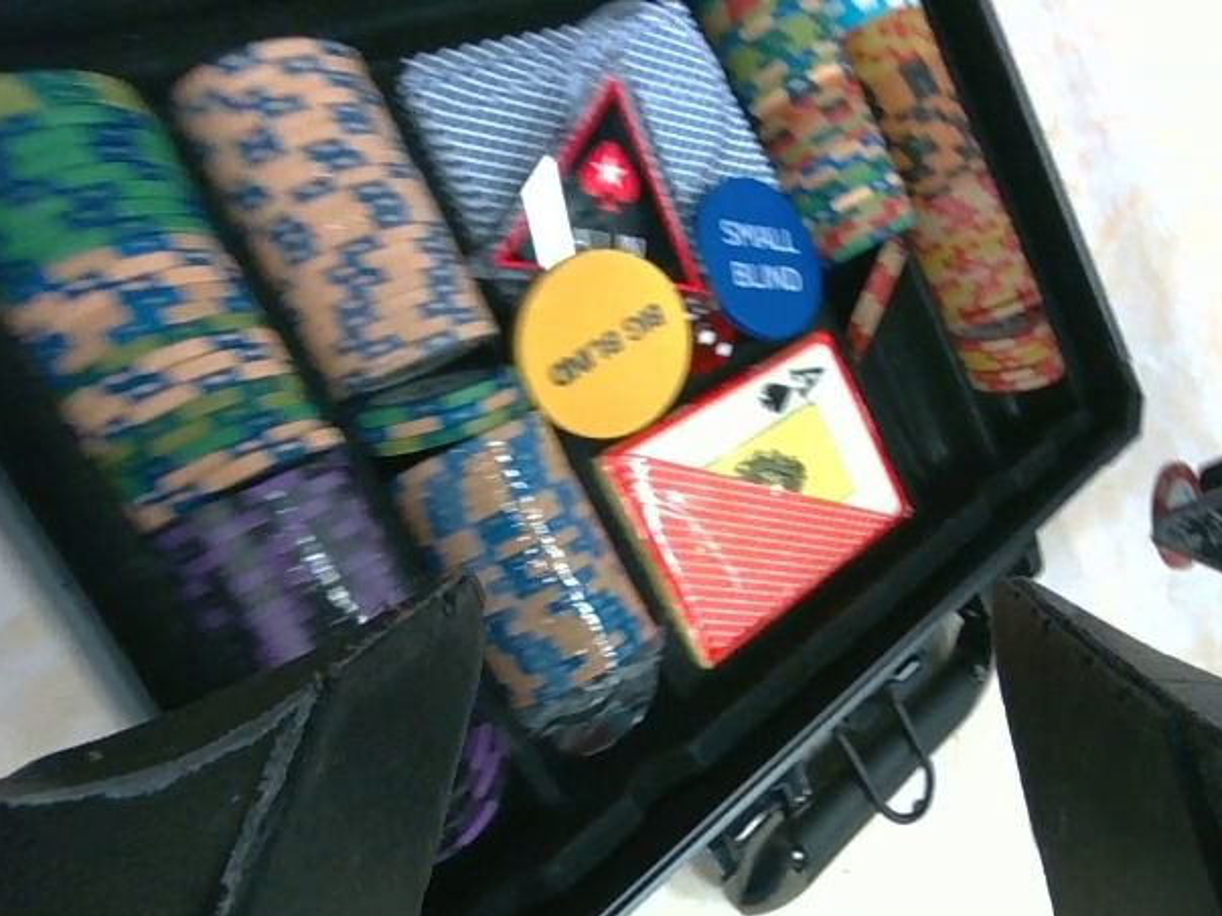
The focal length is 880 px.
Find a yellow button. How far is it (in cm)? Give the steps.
Location: (604, 329)
Endpoints: (563, 263), (644, 424)
Apparent size = √((644 − 563)² + (424 − 263)²) = 180 px
True size ≈ 4.6 cm
Distance from the camera = focal length × true size / apparent size = 880 × 4.6 / 180 = 22.5 cm
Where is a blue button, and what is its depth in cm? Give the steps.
Location: (754, 238)
Endpoints: (730, 179), (789, 336)
Apparent size = √((789 − 730)² + (336 − 179)²) = 168 px
True size ≈ 4.9 cm
Distance from the camera = focal length × true size / apparent size = 880 × 4.9 / 168 = 25.7 cm
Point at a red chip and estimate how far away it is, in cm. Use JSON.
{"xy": [1178, 481], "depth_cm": 32.1}
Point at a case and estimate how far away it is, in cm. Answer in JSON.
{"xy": [611, 815], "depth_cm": 20.4}
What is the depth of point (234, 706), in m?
0.090
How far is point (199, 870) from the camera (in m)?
0.070
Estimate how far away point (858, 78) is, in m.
0.289
